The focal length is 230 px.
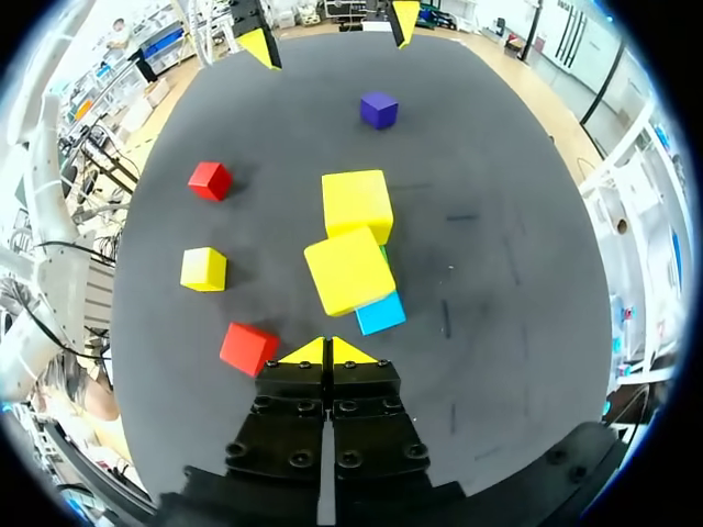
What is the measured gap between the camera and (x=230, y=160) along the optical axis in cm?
23.4

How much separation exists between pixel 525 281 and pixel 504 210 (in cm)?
7.6

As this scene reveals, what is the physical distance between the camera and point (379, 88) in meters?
0.26

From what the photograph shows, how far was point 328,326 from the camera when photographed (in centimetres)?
17.1

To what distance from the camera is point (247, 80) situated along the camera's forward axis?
299 mm

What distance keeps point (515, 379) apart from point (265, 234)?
0.27 meters

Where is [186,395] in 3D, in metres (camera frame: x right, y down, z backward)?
(-0.143, 0.134, -0.156)

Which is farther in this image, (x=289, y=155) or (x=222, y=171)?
(x=289, y=155)

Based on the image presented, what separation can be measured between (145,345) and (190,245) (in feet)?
0.41

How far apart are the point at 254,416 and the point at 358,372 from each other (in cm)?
3.6

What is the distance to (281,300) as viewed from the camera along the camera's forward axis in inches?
7.10

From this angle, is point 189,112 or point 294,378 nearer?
point 294,378

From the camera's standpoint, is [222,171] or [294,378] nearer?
[294,378]

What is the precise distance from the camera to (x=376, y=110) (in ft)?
0.68

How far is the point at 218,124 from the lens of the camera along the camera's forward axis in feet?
0.86

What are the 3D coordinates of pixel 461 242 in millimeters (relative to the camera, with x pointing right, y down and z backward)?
(111, -12, -184)

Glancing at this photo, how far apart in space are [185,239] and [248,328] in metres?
0.13

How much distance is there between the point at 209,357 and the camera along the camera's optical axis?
16.8cm

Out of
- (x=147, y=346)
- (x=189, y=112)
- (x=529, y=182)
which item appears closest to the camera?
(x=147, y=346)

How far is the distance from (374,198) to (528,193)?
0.760 feet

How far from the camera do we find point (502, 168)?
20.6 centimetres

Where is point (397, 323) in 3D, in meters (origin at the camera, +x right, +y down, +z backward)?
(0.039, 0.043, -0.140)

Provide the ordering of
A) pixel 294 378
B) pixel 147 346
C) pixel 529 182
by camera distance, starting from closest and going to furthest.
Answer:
pixel 294 378, pixel 147 346, pixel 529 182
